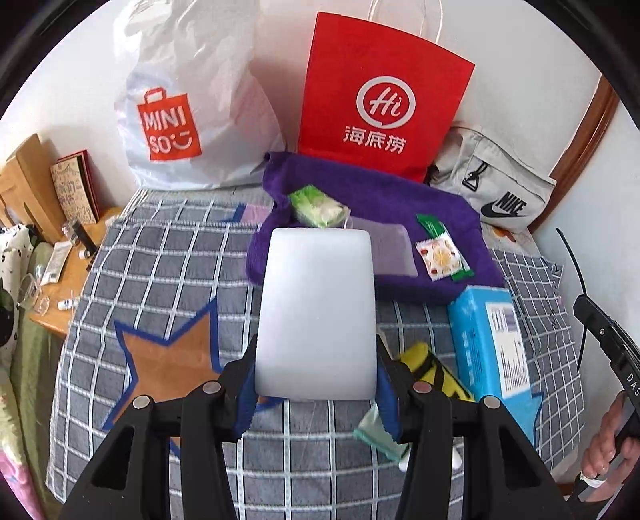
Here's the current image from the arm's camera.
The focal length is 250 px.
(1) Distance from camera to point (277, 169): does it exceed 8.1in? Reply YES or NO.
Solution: YES
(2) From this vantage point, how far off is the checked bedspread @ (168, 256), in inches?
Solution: 10in
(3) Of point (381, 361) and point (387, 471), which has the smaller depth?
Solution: point (381, 361)
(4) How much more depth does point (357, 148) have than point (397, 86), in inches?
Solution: 4in
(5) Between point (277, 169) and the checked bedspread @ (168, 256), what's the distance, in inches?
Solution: 7in
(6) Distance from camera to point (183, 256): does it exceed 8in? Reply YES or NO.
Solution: YES
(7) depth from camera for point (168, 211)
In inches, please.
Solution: 12in
